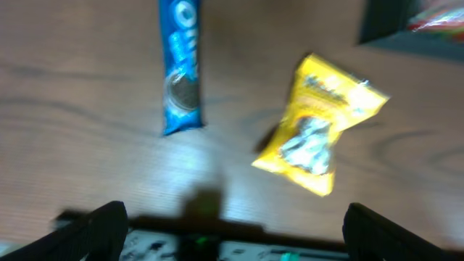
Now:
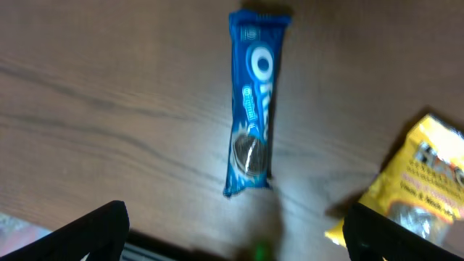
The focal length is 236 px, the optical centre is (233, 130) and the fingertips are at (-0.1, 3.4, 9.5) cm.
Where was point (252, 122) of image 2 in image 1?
[182, 63]
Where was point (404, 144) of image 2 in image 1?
[297, 77]
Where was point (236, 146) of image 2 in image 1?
[170, 86]
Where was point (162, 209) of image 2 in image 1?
[101, 177]
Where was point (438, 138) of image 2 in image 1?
[317, 68]
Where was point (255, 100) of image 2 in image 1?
[182, 43]
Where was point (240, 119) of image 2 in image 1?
[171, 64]
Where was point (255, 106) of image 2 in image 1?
[182, 48]
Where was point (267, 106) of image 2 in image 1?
[193, 48]
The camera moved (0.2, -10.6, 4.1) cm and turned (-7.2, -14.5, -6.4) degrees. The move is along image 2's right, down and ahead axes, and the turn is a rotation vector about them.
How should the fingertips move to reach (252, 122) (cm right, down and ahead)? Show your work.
Match in image 1: (182, 63)
Lens distortion: small
Without the rotation = (182, 63) rotated by (7.2, 14.5, 6.4) degrees = (251, 29)
Shift in y = 29 - 122 = -93 px
Pixels from centre = 29 - 130 = -101 px
Depth = (focal length * move down - pixels from centre * move ahead) / shift = (236 * (-10.6) - (-101) * 4.1) / (-93) = (-2501.6 - (-414.1)) / (-93) = -2087.5 / (-93) = 22.4 cm
Right of the camera = (x - centre x) * depth / focal length = (252 - 233) * 22.4 / 236 = 1.8 cm
Down from the camera = (y - centre y) * depth / focal length = (122 - 130) * 22.4 / 236 = -0.8 cm
From the fingertips = (right, down, depth) - fingertips = (1.8, -0.8, 22.4) - (-0.1, 3.4, 9.5) = (1.9, -4.2, 12.9) cm
Is that point where the fingertips would close? no
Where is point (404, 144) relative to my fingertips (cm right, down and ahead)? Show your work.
Match in image 1: (297, 77)
Lens distortion: small
Without the rotation = (297, 77) rotated by (7.2, 14.5, 6.4) degrees = (380, 49)
Shift in y = 49 - 144 = -95 px
Pixels from centre = 49 - 130 = -81 px
Depth = (focal length * move down - pixels from centre * move ahead) / shift = (236 * (-10.6) - (-81) * 4.1) / (-95) = (-2501.6 - (-332.1)) / (-95) = -2169.5 / (-95) = 22.8 cm
Right of the camera: about 16.7 cm
Down from the camera: about 1.4 cm
From the fingertips = (right, down, depth) - fingertips = (16.7, 1.4, 22.8) - (-0.1, 3.4, 9.5) = (16.8, -2.0, 13.3) cm
Is that point where the fingertips would close? no
